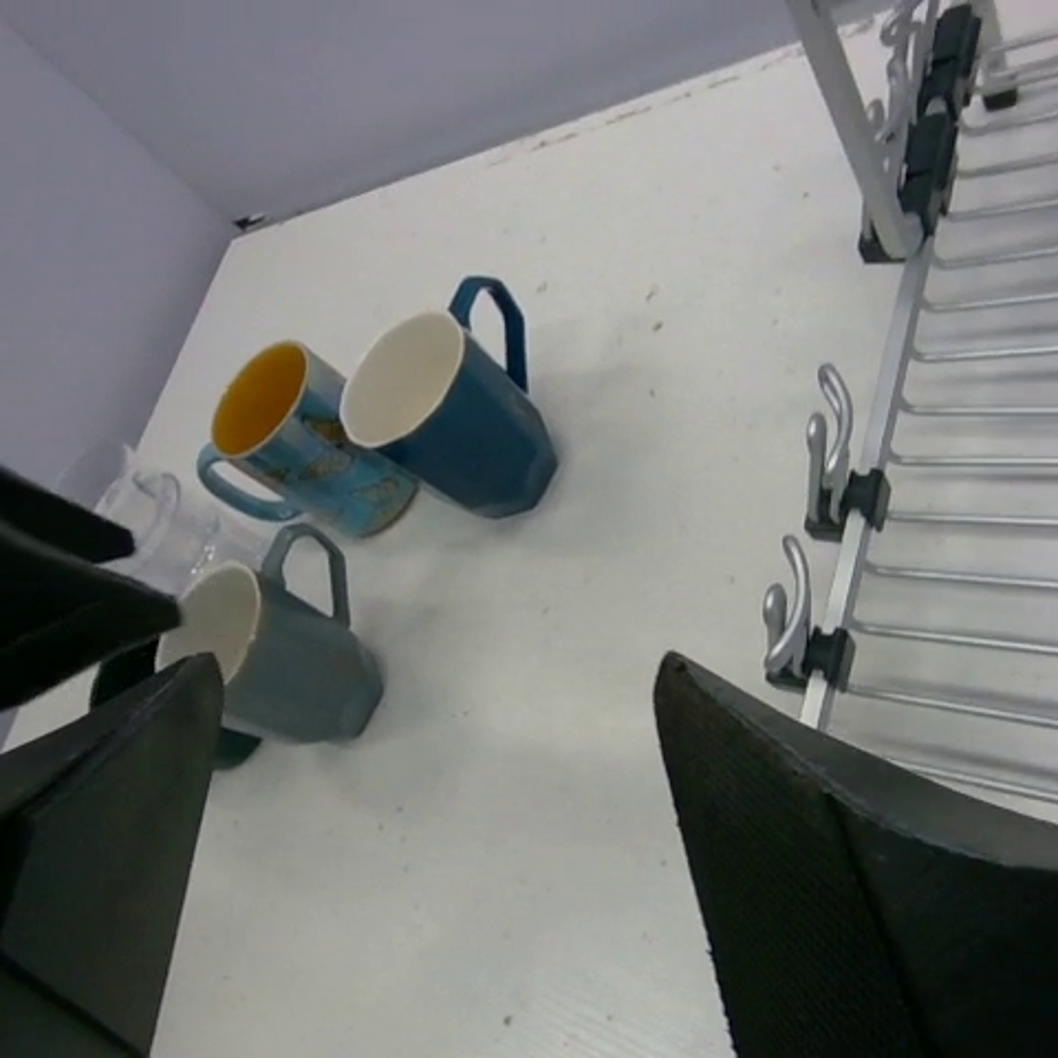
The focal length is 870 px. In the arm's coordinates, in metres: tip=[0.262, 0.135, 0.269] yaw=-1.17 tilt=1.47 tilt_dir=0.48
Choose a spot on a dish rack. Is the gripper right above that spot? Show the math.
Dish rack: pixel (964, 655)
Where the gripper would land: (865, 886)
Gap right in the image ≈ 0.056 m
Gap up in the image ≈ 0.079 m
Image right, in the arm's axes = (cos(yaw), sin(yaw)) = (cos(-1.17), sin(-1.17)) = (0.390, -0.921)
Image up, in the arm's axes = (-sin(yaw), cos(yaw)) = (0.921, 0.390)
Move = gap right * image right + gap up * image up = 0.056 * (0.390, -0.921) + 0.079 * (0.921, 0.390) = (0.095, -0.021) m
New position = tip + move = (0.262, 0.135) + (0.095, -0.021) = (0.357, 0.114) m
Length of the move = sqrt(0.095^2 + (-0.021)^2) = 0.097 m
Lined up (within 0.02 m)? 0.097 >= 0.02, so no
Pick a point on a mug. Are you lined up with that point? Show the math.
Mug: pixel (430, 402)
Where the gripper would land: (865, 886)
Gap right in the image ≈ -0.122 m
Gap up in the image ≈ 0.228 m
Image right, in the arm's axes = (cos(yaw), sin(yaw)) = (cos(-1.17), sin(-1.17)) = (0.390, -0.921)
Image up, in the arm's axes = (-sin(yaw), cos(yaw)) = (0.921, 0.390)
Move = gap right * image right + gap up * image up = -0.122 * (0.390, -0.921) + 0.228 * (0.921, 0.390) = (0.162, 0.201) m
New position = tip + move = (0.262, 0.135) + (0.162, 0.201) = (0.424, 0.336) m
Length of the move = sqrt(0.162^2 + 0.201^2) = 0.258 m
Lined up (within 0.02 m)? 0.258 >= 0.02, so no
